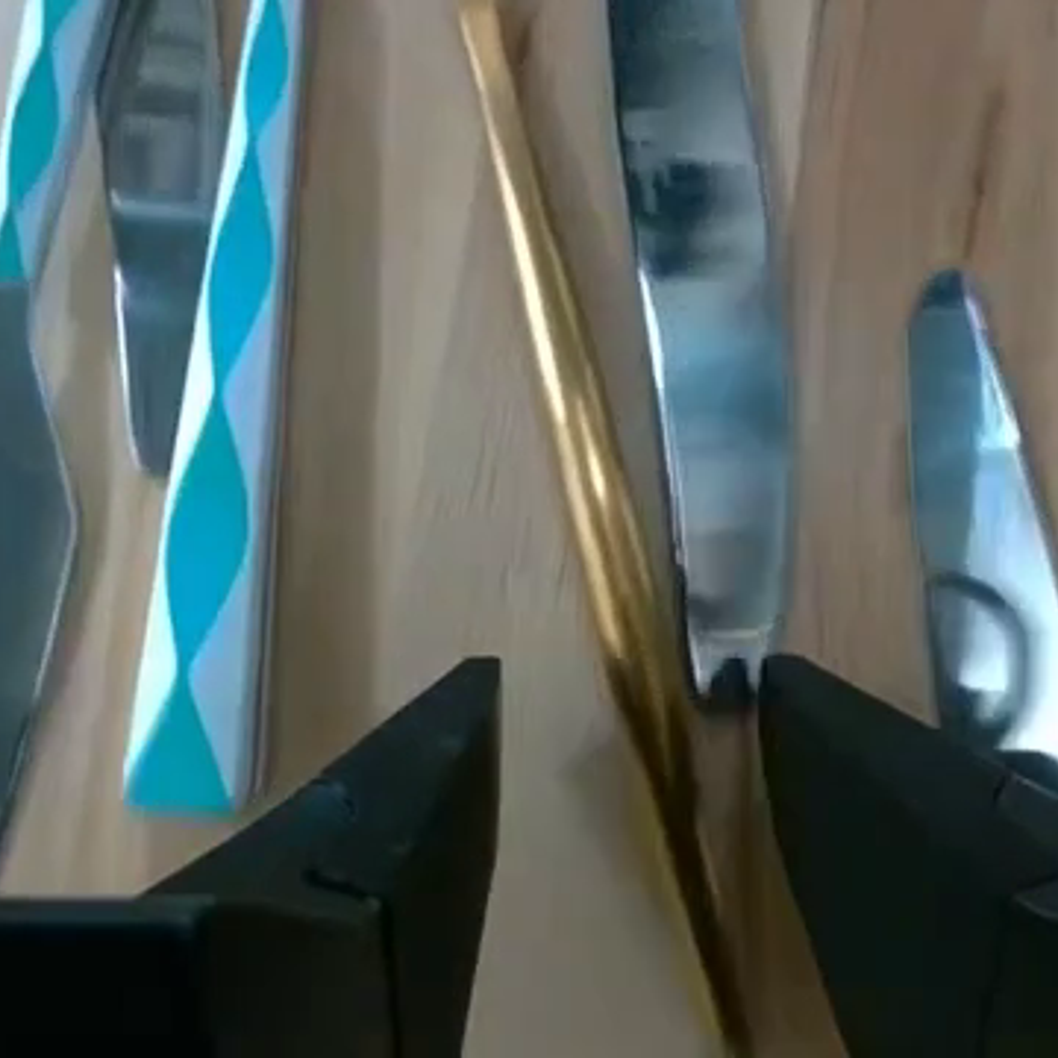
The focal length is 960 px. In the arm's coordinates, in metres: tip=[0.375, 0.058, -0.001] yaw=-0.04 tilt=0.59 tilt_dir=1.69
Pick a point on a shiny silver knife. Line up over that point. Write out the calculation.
Shiny silver knife: at (680, 77)
Where the gripper would land: (641, 706)
Gap right in the picture ≈ 0.008 m
Gap up in the picture ≈ 0.084 m
Picture right, in the arm's axes = (cos(yaw), sin(yaw)) = (cos(-0.04), sin(-0.04)) = (0.999, -0.040)
Picture up, in the arm's axes = (-sin(yaw), cos(yaw)) = (0.040, 0.999)
Move = gap right * picture right + gap up * picture up = 0.008 * (0.999, -0.040) + 0.084 * (0.040, 0.999) = (0.011, 0.084) m
Goal = tip + move = (0.375, 0.058) + (0.011, 0.084) = (0.386, 0.142) m
Distance to move = sqrt(0.011^2 + 0.084^2) = 0.085 m
Already lined up (within 0.02 m)? 0.085 >= 0.02, so no
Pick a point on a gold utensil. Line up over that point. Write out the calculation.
Gold utensil: at (636, 615)
Where the gripper would land: (641, 706)
Gap right in the picture ≈ 0.000 m
Gap up in the picture ≈ 0.011 m
Picture right, in the arm's axes = (cos(yaw), sin(yaw)) = (cos(-0.04), sin(-0.04)) = (0.999, -0.040)
Picture up, in the arm's axes = (-sin(yaw), cos(yaw)) = (0.040, 0.999)
Move = gap right * picture right + gap up * picture up = 0.000 * (0.999, -0.040) + 0.011 * (0.040, 0.999) = (0.000, 0.011) m
Goal = tip + move = (0.375, 0.058) + (0.000, 0.011) = (0.375, 0.069) m
Distance to move = sqrt(0.000^2 + 0.011^2) = 0.011 m
Already lined up (within 0.02 m)? 0.011 < 0.02, so yes
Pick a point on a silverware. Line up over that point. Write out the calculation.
Silverware: at (166, 72)
Where the gripper would land: (641, 706)
Gap right in the picture ≈ -0.066 m
Gap up in the picture ≈ 0.089 m
Picture right, in the arm's axes = (cos(yaw), sin(yaw)) = (cos(-0.04), sin(-0.04)) = (0.999, -0.040)
Picture up, in the arm's axes = (-sin(yaw), cos(yaw)) = (0.040, 0.999)
Move = gap right * picture right + gap up * picture up = -0.066 * (0.999, -0.040) + 0.089 * (0.040, 0.999) = (-0.062, 0.092) m
Goal = tip + move = (0.375, 0.058) + (-0.062, 0.092) = (0.313, 0.150) m
Distance to move = sqrt((-0.062)^2 + 0.092^2) = 0.111 m
Already lined up (within 0.02 m)? 0.111 >= 0.02, so no
